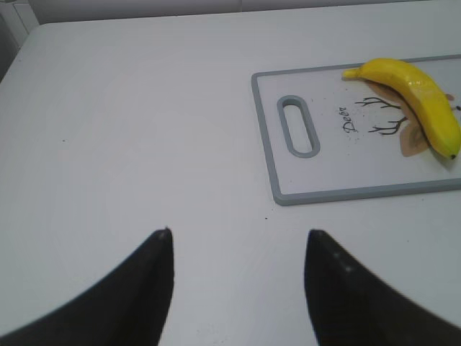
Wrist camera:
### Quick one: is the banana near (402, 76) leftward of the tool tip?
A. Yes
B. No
B

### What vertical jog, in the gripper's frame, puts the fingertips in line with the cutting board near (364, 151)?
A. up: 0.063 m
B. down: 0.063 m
B

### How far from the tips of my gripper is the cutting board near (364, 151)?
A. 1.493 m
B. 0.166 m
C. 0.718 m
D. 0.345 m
D

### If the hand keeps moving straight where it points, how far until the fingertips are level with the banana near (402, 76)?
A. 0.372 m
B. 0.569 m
A

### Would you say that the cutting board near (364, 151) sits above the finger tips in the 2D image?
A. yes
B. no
A

